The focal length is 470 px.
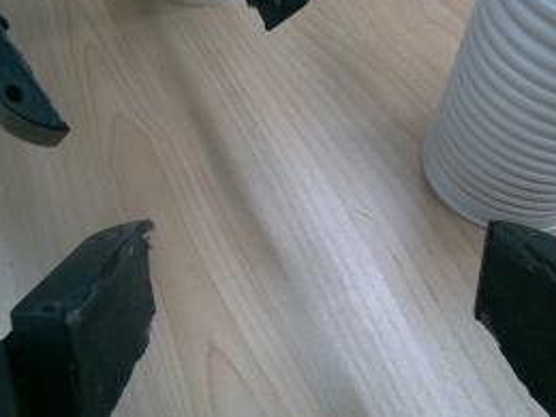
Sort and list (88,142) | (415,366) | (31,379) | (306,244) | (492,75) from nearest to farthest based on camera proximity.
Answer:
(31,379)
(492,75)
(415,366)
(306,244)
(88,142)

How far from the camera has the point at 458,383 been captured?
0.531 ft

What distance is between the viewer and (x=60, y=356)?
0.213ft

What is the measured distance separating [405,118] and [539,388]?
0.542 feet

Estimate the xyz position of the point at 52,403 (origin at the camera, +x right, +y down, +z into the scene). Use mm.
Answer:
(-33, 28, 67)

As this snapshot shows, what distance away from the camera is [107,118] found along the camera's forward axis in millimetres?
232

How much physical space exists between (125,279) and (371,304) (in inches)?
4.60

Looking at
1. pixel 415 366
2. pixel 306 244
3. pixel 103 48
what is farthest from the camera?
pixel 103 48

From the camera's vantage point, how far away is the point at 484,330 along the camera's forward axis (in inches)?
6.74

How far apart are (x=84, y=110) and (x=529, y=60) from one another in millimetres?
198

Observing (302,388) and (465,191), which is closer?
(302,388)

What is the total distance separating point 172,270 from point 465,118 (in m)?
0.13

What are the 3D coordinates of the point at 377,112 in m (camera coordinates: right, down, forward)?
(0.048, -0.047, 0.227)

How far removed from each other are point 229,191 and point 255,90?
0.201 feet

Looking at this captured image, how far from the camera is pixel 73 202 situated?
0.680 feet

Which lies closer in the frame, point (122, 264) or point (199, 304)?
point (122, 264)

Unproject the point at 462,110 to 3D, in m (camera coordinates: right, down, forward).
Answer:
(0.066, -0.035, 0.166)

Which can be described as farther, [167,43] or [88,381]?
[167,43]

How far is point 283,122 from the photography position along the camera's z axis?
22.6cm

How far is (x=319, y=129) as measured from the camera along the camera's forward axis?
0.733ft

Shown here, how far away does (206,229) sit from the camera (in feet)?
0.65

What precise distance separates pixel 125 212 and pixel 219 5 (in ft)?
0.47

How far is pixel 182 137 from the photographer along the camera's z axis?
22.3 centimetres
